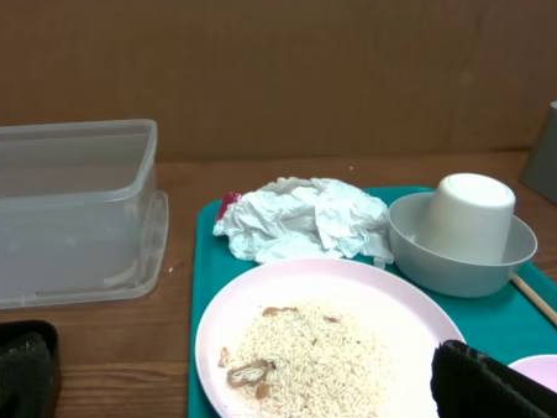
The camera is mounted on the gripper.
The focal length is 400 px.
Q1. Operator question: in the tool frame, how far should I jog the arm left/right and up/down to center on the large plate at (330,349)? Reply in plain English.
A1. You'd move 0.063m right and 0.143m down.

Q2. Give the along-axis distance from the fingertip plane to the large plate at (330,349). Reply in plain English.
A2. Looks like 0.146m.

